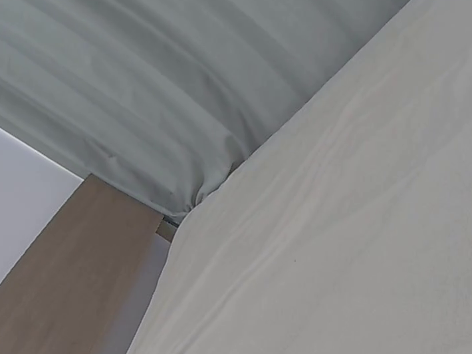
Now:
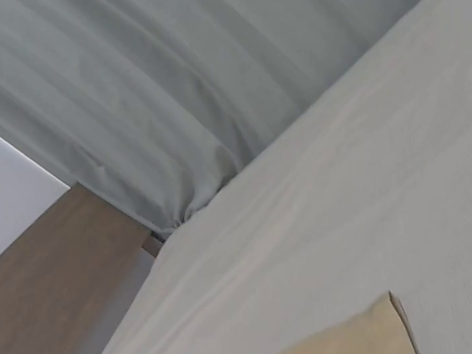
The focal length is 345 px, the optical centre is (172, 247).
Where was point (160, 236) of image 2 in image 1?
[173, 220]
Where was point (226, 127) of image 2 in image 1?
[233, 117]
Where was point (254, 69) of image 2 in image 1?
[259, 64]
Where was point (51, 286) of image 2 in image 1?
[80, 273]
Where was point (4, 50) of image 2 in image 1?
[13, 51]
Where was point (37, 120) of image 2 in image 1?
[49, 116]
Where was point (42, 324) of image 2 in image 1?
[76, 309]
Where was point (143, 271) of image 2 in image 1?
[161, 254]
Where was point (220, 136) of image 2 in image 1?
[228, 125]
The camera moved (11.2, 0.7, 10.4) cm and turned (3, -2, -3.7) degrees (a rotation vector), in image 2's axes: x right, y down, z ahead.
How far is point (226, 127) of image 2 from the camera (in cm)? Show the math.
In image 1: (233, 117)
Lens distortion: too large to triangulate
Depth by eye ~ 109.2 cm
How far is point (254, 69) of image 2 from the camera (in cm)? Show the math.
In image 1: (259, 64)
Lens distortion: too large to triangulate
Depth by eye ~ 92.9 cm
